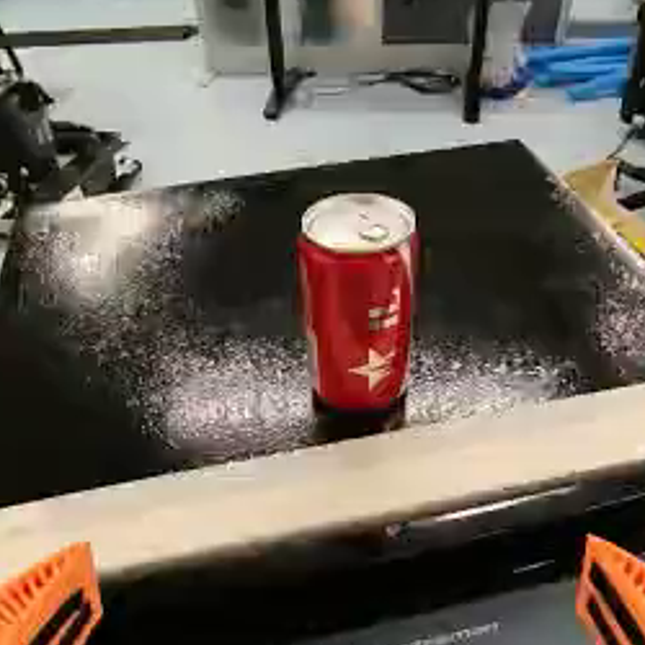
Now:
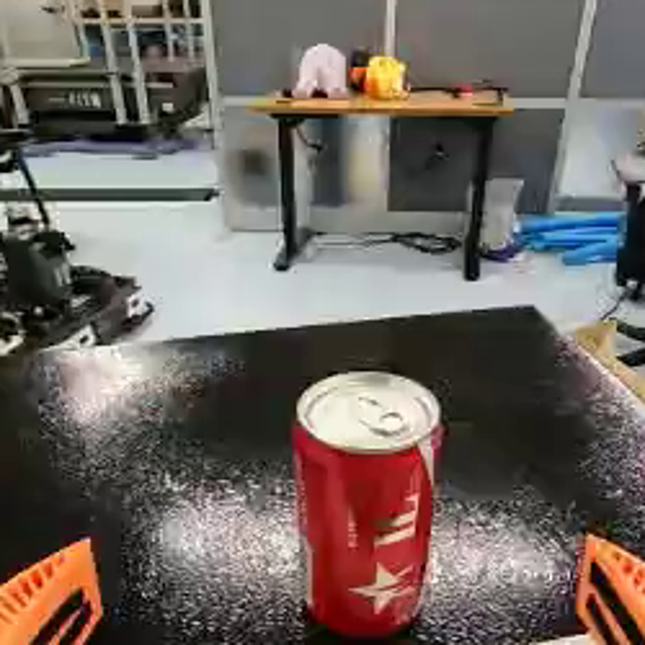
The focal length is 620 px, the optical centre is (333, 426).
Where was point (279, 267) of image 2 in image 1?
[270, 115]
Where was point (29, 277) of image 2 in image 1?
[9, 135]
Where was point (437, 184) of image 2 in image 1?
[436, 11]
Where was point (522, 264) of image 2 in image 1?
[525, 102]
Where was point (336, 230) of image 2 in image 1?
[328, 71]
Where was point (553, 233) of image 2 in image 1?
[560, 65]
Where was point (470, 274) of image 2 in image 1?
[470, 116]
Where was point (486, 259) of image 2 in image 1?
[487, 97]
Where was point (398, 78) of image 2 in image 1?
out of view
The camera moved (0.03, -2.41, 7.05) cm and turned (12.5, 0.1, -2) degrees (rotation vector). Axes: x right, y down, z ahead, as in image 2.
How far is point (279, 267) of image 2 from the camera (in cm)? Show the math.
Same point in image 1: (270, 115)
Lens distortion: small
Without the rotation = (270, 115) rotated by (-12.5, -0.1, 2) degrees = (282, 268)
Parallax in x = 282 − 279 = 3 px, too small to triangulate
Depth by eye ≈ 296.6 cm
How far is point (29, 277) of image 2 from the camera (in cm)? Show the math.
Same point in image 1: (9, 135)
Lens distortion: small
Without the rotation = (9, 135) rotated by (-12.5, -0.1, 2) degrees = (39, 277)
Parallax in x = 39 − 29 = 10 px
Pixels from centre = 39 − 333 = -294 px
Depth = (focal length × move right − pixels from centre × move ahead) ÷ parallax = (620 × 0.03 − (-294) × 7.05) ÷ 10 = (18.6 − (-2072.7)) ÷ 10 = 2091.3 ÷ 10 = 209.1 cm
